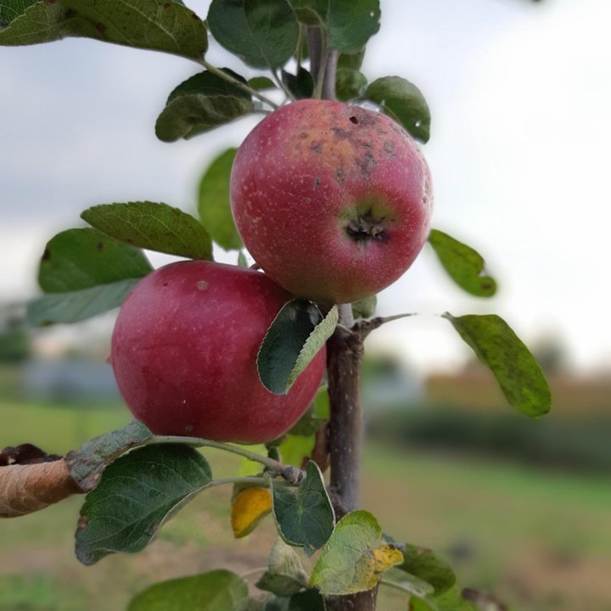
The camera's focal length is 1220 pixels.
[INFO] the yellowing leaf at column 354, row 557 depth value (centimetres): 41.3
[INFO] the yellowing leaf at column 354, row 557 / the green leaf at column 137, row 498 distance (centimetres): 8.0
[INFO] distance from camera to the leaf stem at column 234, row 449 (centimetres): 44.1
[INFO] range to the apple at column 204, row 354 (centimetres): 42.2
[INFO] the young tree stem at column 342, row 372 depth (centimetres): 46.2
